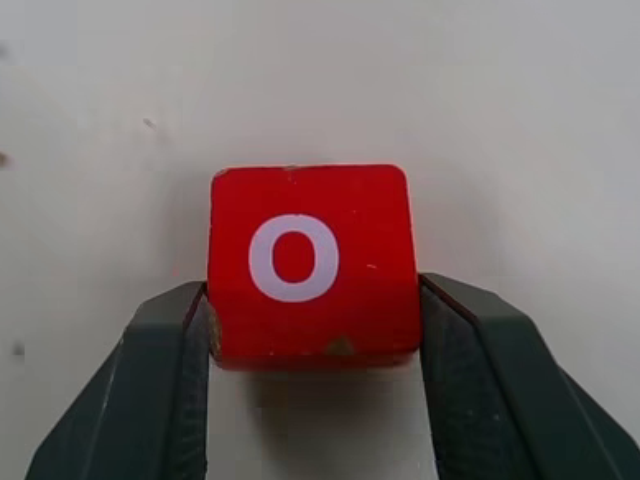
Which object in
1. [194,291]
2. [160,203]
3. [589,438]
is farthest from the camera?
[160,203]

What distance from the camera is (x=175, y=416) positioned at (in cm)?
6.5

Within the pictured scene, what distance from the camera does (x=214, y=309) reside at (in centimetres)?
9.7

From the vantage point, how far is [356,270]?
0.10m

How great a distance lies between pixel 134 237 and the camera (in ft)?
0.43

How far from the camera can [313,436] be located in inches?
4.37

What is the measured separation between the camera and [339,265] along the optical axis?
100mm

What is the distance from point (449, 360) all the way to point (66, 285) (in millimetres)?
80

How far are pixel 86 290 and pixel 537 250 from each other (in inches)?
3.50

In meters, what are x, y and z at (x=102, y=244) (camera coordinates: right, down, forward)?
(-0.045, 0.001, 0.131)

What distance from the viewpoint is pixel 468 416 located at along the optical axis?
76 millimetres

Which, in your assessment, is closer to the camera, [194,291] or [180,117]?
[194,291]

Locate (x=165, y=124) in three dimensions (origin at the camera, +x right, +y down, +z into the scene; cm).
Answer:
(-3.3, -2.5, 13.7)

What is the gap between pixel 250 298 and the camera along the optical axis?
0.10 meters

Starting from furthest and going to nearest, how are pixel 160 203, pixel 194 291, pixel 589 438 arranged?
pixel 160 203, pixel 194 291, pixel 589 438

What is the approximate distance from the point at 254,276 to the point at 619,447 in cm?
5.4

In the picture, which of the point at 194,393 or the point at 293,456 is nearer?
the point at 194,393

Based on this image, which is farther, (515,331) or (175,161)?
(175,161)

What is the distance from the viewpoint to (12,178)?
0.13 metres

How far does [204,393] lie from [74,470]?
0.03m

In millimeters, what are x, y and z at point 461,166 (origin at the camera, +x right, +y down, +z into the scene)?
(29, -15, 135)

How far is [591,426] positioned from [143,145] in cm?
10.3
